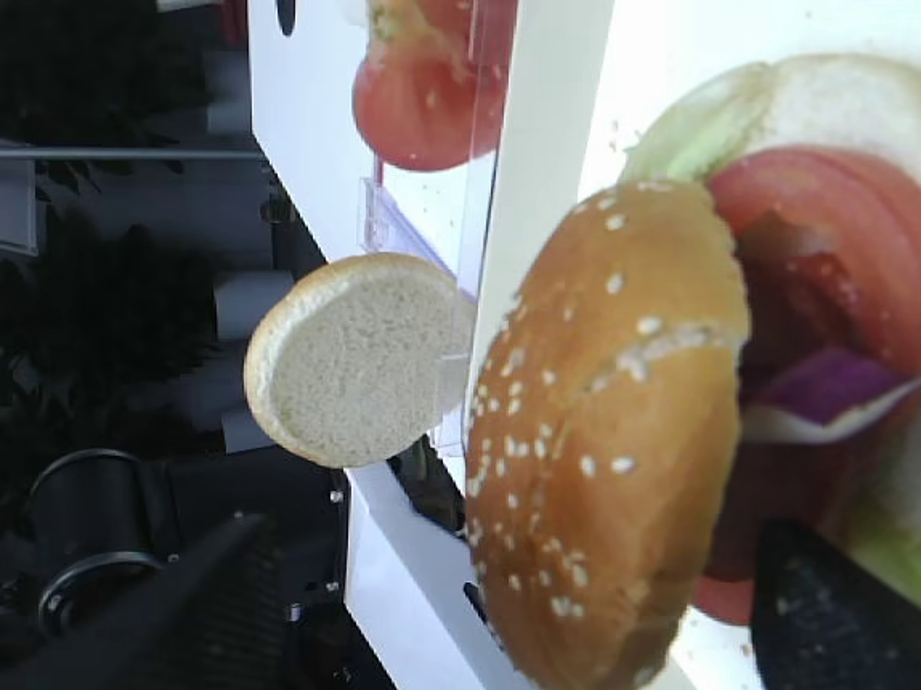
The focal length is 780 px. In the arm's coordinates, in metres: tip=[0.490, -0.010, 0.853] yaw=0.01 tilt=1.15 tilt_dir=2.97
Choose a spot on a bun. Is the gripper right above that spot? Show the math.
Bun: at (604, 437)
Going straight down, the gripper lands at: (517, 577)
Gap right in the image ≈ 0.018 m
Gap up in the image ≈ 0.027 m
Image right, in the arm's axes = (cos(yaw), sin(yaw)) = (cos(0.01), sin(0.01)) = (1.000, 0.010)
Image up, in the arm's axes = (-sin(yaw), cos(yaw)) = (-0.010, 1.000)
Move = gap right · image right + gap up · image up = 0.018 · (1.000, 0.010) + 0.027 · (-0.010, 1.000) = (0.018, 0.027) m
Goal = tip + move = (0.490, -0.010) + (0.018, 0.027) = (0.508, 0.017) m
Distance to move = √(0.018² + 0.027²) = 0.032 m
Lined up (within 0.02 m)? 0.032 ≥ 0.02, so no
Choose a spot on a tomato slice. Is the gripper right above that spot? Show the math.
Tomato slice: at (846, 252)
Going straight down, the gripper lands at: (517, 577)
Gap right in the image ≈ 0.009 m
Gap up in the image ≈ 0.049 m
Image right, in the arm's axes = (cos(yaw), sin(yaw)) = (cos(0.01), sin(0.01)) = (1.000, 0.010)
Image up, in the arm's axes = (-sin(yaw), cos(yaw)) = (-0.010, 1.000)
Move = gap right · image right + gap up · image up = 0.009 · (1.000, 0.010) + 0.049 · (-0.010, 1.000) = (0.009, 0.049) m
Goal = tip + move = (0.490, -0.010) + (0.009, 0.049) = (0.499, 0.039) m
Distance to move = √(0.009² + 0.049²) = 0.050 m
Lined up (within 0.02 m)? 0.050 ≥ 0.02, so no
